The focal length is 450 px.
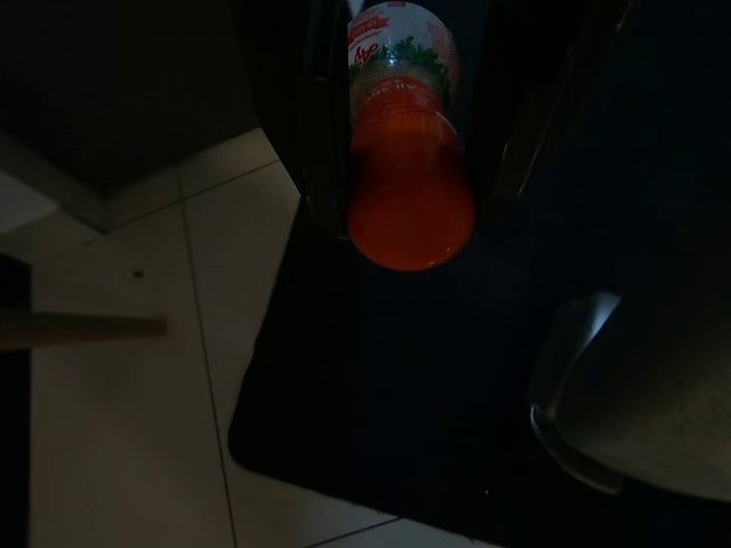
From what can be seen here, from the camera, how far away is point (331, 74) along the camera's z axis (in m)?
0.06

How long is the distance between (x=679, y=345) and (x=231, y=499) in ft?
2.02

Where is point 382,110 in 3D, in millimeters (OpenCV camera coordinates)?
(3, -36, 96)

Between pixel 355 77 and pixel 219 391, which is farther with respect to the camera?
pixel 219 391

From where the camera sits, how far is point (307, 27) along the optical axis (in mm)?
60

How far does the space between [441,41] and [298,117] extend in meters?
0.07

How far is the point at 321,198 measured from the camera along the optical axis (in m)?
0.08

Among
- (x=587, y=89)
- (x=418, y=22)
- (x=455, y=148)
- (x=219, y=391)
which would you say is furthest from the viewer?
(x=219, y=391)

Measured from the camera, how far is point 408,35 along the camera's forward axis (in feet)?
0.40

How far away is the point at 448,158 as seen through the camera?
0.09 meters

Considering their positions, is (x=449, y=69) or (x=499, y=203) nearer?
(x=499, y=203)

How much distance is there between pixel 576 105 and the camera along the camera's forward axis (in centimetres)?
6.6

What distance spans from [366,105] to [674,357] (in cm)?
12.2

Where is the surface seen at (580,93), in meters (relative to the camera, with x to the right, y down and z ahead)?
(0.031, -0.027, 0.065)

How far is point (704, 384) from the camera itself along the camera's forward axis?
0.431 ft

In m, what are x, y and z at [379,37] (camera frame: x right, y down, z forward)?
(0.003, -0.066, 0.122)

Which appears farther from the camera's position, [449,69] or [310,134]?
[449,69]

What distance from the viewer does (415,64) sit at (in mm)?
115

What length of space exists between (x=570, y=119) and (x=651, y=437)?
14.2 centimetres

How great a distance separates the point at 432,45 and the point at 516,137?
6.6cm

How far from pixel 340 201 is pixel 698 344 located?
118mm

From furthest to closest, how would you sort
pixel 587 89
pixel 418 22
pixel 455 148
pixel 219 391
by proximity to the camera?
pixel 219 391 → pixel 418 22 → pixel 455 148 → pixel 587 89

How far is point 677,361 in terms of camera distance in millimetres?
140
